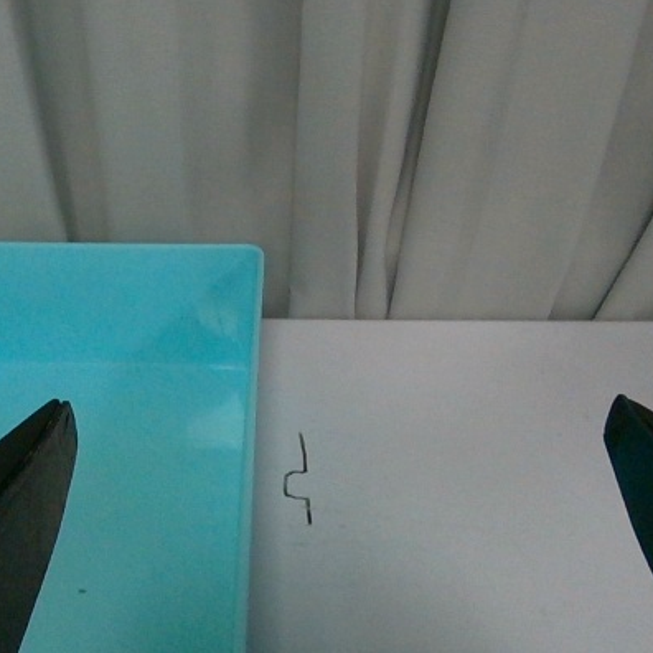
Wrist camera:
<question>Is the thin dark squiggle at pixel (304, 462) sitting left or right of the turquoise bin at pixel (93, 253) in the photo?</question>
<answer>right</answer>
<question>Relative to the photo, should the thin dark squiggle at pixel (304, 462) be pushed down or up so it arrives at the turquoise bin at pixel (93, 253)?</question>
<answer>up</answer>
